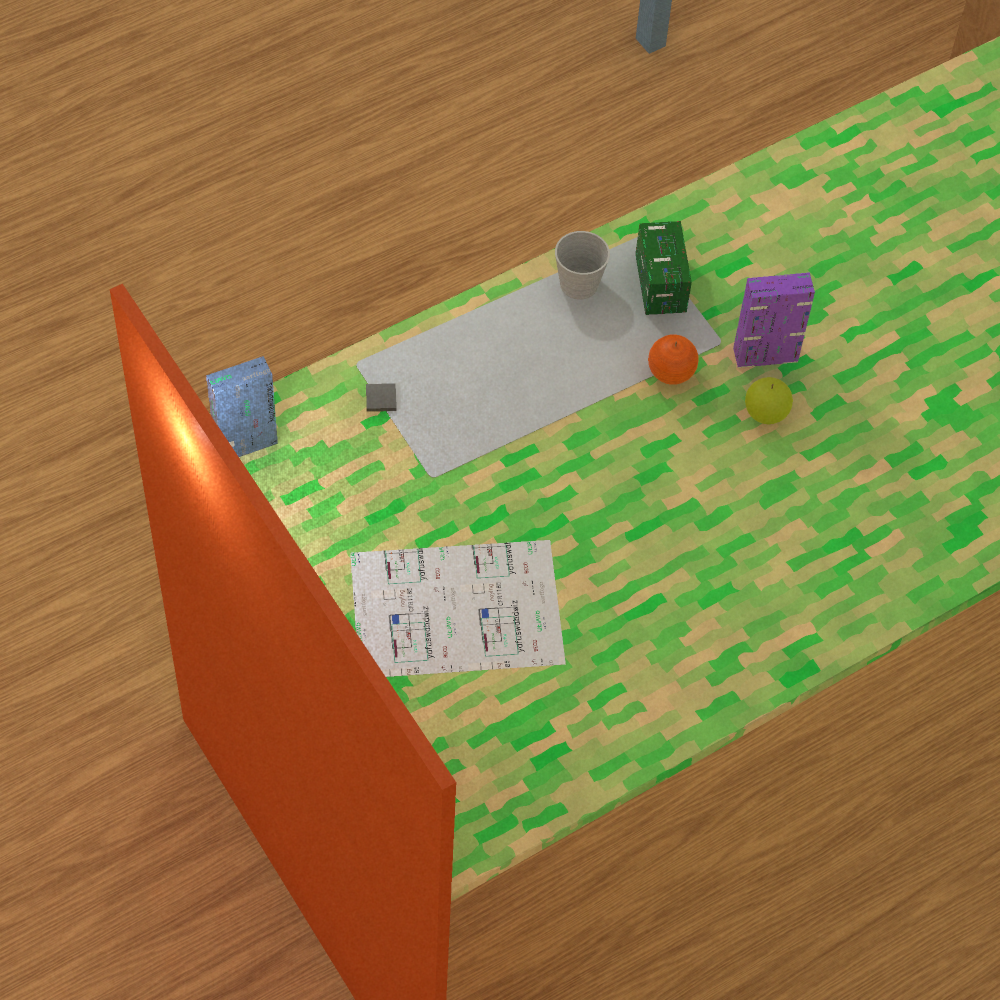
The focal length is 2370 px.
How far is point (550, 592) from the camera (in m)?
3.47
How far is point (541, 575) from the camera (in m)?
3.48
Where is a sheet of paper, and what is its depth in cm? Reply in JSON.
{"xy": [458, 607], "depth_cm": 345.0}
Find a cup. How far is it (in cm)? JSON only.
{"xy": [581, 263], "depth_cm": 377.2}
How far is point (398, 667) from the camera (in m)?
3.39
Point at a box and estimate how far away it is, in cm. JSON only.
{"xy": [244, 405], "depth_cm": 347.0}
